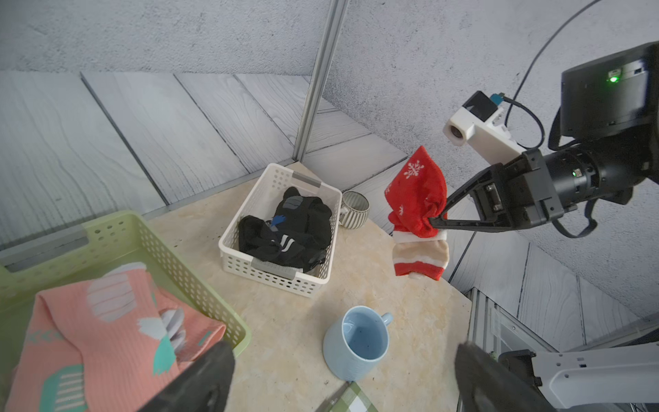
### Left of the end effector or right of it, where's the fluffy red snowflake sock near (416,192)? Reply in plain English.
To reach the fluffy red snowflake sock near (416,192), the hand has to go right.

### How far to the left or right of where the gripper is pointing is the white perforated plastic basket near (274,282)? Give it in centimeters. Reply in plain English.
The left/right displacement of the white perforated plastic basket near (274,282) relative to the tool tip is 12.4 centimeters to the left.

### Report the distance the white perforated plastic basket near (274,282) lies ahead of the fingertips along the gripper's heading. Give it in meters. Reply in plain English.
The fingertips would come level with the white perforated plastic basket near (274,282) after a forward move of 0.291 meters.

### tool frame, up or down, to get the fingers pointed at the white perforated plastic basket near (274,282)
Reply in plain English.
For pointing at the white perforated plastic basket near (274,282), the required vertical shift in the gripper's own frame is down.

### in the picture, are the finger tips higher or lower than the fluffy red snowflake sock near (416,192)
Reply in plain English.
In the picture, the finger tips appear lower than the fluffy red snowflake sock near (416,192).

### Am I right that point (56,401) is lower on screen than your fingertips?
Yes.

